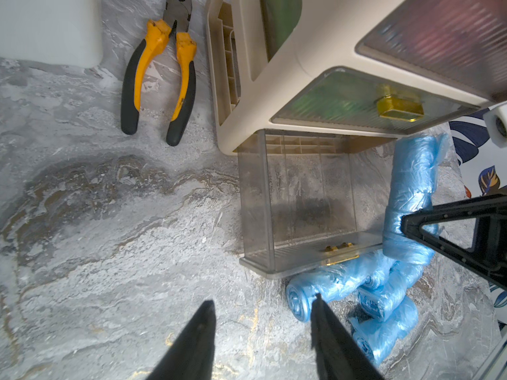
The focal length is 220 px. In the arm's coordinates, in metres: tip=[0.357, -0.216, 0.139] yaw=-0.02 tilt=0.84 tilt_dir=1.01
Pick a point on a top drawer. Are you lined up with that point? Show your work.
Top drawer: pixel (450, 41)
Where the gripper would land if lowered straight down: (196, 276)
Gap right in the image ~ 0.065 m
Gap up in the image ~ 0.112 m
Image right, in the arm's axes = (cos(yaw), sin(yaw)) = (cos(-0.02), sin(-0.02)) = (1.000, -0.020)
Image up, in the arm's axes = (-sin(yaw), cos(yaw)) = (0.020, 1.000)
Move = gap right * image right + gap up * image up = 0.065 * (1.000, -0.020) + 0.112 * (0.020, 1.000) = (0.067, 0.111) m
New position = tip + move = (0.357, -0.216) + (0.067, 0.111) = (0.424, -0.105) m
Distance to move = sqrt(0.067**2 + 0.111**2) = 0.130 m
Lined up (within 0.02 m)? 0.130 >= 0.02, so no
